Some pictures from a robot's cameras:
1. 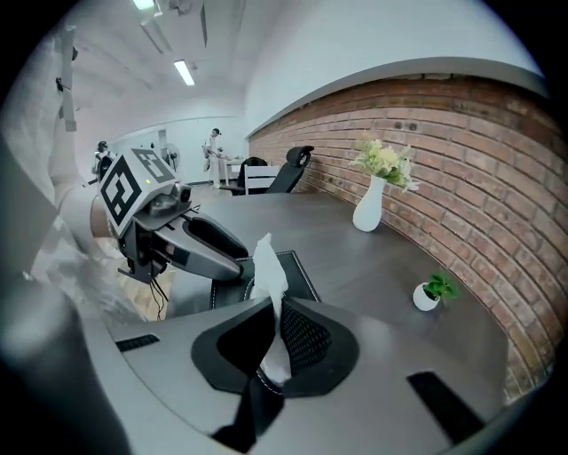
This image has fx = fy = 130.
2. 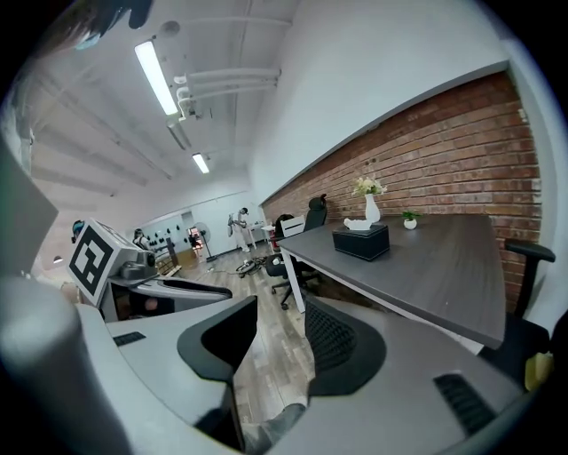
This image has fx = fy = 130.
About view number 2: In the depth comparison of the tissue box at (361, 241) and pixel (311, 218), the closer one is the tissue box at (361, 241).
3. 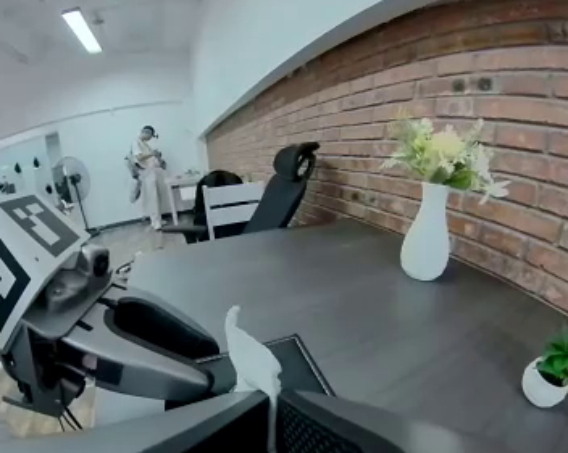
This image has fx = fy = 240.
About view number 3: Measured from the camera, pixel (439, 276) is 19.5 in away.
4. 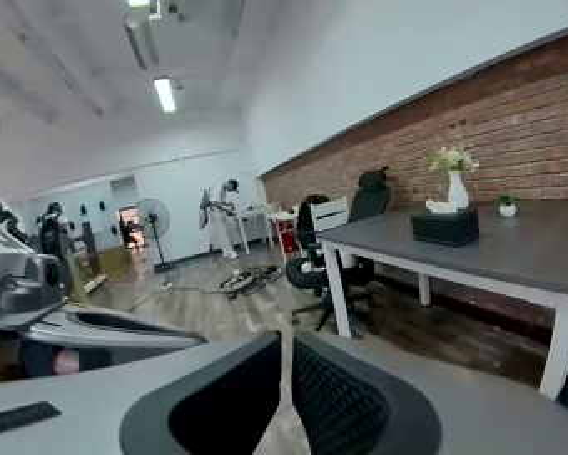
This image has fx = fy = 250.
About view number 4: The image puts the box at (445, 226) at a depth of 28.5 in.
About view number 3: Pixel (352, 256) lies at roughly 24.2 in from the camera.
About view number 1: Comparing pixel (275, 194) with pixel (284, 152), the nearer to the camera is pixel (275, 194).
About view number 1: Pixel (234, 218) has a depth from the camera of 19.8 in.
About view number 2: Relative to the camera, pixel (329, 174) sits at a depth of 54.2 in.
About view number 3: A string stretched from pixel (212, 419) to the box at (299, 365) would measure 4.8 in.
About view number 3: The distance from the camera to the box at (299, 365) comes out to 6.9 in.
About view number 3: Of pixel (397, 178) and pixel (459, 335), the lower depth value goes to pixel (459, 335).
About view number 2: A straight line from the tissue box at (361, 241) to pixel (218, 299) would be 18.1 in long.
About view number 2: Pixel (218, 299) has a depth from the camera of 4.9 in.
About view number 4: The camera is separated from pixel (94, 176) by 167.7 in.
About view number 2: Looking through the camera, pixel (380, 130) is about 28.0 in away.
